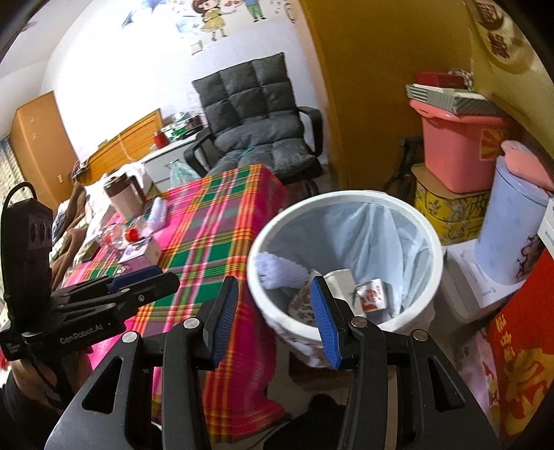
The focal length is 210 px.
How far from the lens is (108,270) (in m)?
0.361

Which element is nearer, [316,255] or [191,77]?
[316,255]

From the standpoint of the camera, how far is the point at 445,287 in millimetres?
385

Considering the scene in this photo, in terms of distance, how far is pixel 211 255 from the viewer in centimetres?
30.4

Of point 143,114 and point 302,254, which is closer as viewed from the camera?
point 302,254

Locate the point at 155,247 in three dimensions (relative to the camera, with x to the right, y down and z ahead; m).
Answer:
(-0.204, 0.033, 0.334)

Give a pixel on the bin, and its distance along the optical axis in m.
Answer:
[346,208], 0.325 m

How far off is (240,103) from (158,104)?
2.885 feet

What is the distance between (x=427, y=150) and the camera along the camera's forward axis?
43.5 cm

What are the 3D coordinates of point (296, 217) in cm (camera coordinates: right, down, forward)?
(3.8, -1.7, 32.7)

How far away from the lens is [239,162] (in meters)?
0.748

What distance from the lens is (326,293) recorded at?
0.314 feet

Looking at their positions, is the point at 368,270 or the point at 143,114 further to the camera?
the point at 143,114

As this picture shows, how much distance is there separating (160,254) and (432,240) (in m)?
0.415

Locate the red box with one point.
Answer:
(523, 363)

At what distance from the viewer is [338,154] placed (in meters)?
0.590

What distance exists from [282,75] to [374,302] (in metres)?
0.870

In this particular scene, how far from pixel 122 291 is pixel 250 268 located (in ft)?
0.513

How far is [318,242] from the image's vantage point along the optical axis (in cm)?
34.8
